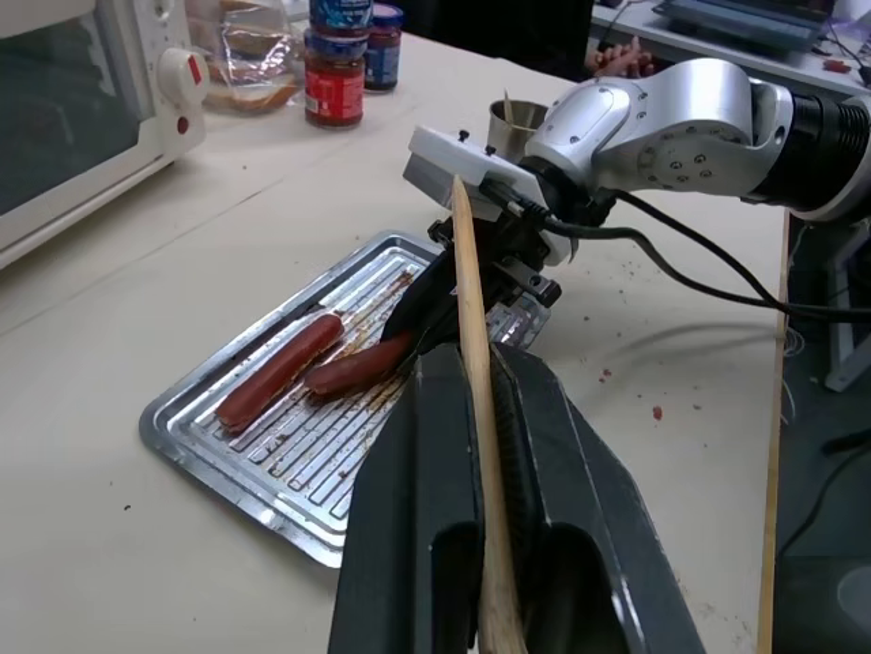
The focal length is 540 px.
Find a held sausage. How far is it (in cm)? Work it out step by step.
Location: (357, 369)
Edges: (310, 390), (409, 351)
Size in the image = √((409 − 310)² + (390 − 351)²) = 106 px
Actual size ≈ 5.9 cm
Distance from the camera = focal length × actual size / size in the image = 540 × 5.9 / 106 = 30.1 cm
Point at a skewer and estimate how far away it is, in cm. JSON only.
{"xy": [472, 354], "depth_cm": 9.4}
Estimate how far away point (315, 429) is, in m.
0.284
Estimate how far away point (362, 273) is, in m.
0.387
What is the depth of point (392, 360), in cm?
30.6
